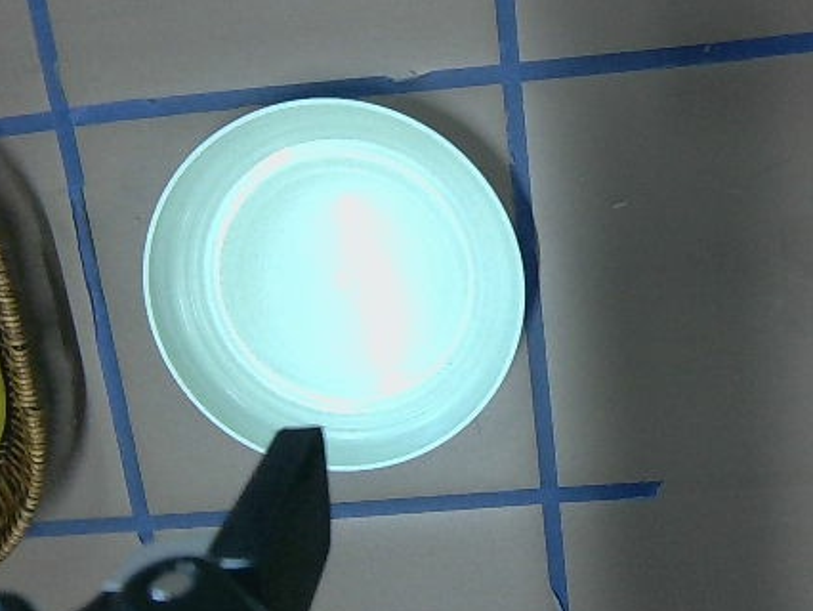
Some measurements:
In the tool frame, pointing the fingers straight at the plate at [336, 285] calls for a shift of 12.0 cm left and 5.2 cm down.
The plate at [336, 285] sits 33.3 cm from the gripper's fingertips.
